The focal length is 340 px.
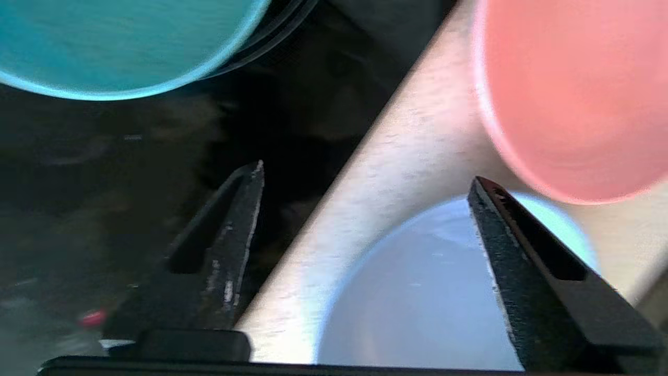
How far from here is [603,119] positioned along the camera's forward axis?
22.0 centimetres

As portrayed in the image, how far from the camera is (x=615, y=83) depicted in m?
0.216

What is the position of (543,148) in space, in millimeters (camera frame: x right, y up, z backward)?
(128, 27, -206)

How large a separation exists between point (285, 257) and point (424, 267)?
0.091 metres

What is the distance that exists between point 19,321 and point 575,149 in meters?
0.324

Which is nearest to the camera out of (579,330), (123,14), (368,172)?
(579,330)

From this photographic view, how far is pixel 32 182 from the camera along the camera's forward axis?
0.475ft

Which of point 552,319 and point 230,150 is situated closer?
point 552,319

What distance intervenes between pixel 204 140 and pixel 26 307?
116mm

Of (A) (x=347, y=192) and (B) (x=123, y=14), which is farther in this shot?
(A) (x=347, y=192)

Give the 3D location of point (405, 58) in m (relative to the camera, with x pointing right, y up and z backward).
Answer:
(0.037, 0.070, -0.175)

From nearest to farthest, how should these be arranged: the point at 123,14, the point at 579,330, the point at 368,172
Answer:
the point at 579,330 < the point at 123,14 < the point at 368,172

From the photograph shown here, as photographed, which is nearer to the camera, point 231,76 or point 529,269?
point 529,269

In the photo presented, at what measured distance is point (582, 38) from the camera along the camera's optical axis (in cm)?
20.0

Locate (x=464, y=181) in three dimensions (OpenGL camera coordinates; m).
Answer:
(0.079, 0.007, -0.206)

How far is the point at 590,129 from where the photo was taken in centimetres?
21.8

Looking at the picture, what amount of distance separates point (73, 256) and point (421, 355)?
22.0 cm

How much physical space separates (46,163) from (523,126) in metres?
0.244

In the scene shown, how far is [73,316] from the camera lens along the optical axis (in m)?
0.164

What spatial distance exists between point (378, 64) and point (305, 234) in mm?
98

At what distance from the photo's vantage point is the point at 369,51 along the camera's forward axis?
0.169 m

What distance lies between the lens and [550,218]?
0.707 feet

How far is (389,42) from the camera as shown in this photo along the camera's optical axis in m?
0.171
